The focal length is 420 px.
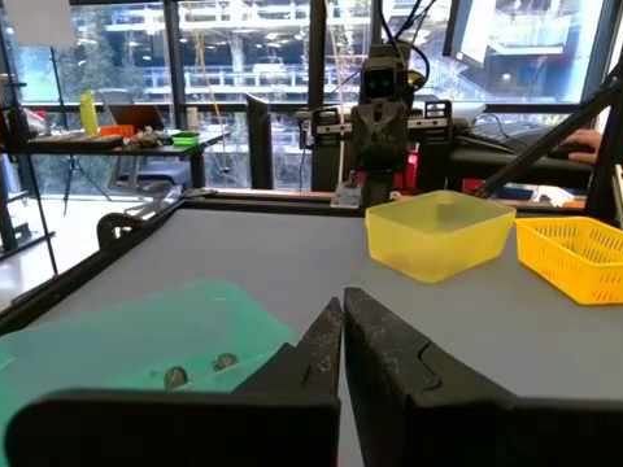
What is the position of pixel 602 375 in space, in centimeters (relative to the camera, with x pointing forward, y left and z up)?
(36.2, -24.6, -12.0)

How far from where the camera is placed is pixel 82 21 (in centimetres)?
319.8

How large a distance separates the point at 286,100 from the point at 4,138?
190.1cm

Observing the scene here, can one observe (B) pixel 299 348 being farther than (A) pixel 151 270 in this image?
No

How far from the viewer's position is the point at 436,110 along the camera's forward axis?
1.925 feet

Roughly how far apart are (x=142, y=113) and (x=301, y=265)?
2.067 m

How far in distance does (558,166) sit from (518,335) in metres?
0.660

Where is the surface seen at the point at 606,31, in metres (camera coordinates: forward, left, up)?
(2.927, -1.992, 1.365)

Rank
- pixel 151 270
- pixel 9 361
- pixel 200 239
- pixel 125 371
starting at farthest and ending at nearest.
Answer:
pixel 200 239
pixel 151 270
pixel 125 371
pixel 9 361

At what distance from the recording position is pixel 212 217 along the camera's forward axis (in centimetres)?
73.7

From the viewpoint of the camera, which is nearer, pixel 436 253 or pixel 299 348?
pixel 299 348

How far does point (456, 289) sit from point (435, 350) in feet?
1.500

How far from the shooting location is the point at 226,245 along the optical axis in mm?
617

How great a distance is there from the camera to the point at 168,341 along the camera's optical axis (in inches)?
14.31

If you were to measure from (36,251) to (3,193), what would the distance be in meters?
0.428

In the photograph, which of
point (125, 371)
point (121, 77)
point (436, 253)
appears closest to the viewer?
point (125, 371)

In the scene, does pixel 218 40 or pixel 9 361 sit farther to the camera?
pixel 218 40

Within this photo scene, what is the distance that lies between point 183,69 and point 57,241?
5.250 feet

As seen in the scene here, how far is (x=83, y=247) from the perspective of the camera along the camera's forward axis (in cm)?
265.9

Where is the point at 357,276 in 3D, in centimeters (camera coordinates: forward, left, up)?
(53.2, -5.7, -5.5)

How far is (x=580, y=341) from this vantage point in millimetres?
408

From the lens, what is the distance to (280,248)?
2.018 feet

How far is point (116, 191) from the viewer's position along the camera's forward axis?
3.321 metres
